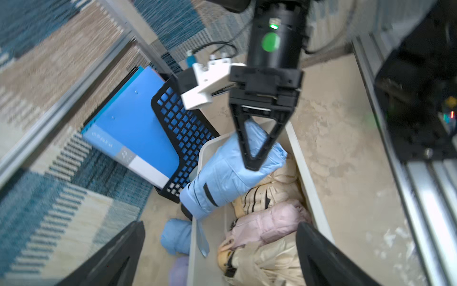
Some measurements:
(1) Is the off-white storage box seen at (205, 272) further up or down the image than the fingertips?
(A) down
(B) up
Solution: (A) down
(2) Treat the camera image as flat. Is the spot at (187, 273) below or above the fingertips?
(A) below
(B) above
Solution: (A) below
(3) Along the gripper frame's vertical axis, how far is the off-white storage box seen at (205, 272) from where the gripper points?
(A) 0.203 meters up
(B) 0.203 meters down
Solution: (B) 0.203 meters down
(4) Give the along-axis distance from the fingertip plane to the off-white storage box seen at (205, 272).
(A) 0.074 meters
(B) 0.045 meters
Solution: (A) 0.074 meters
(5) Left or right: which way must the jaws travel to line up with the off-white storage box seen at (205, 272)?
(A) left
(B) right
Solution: (A) left
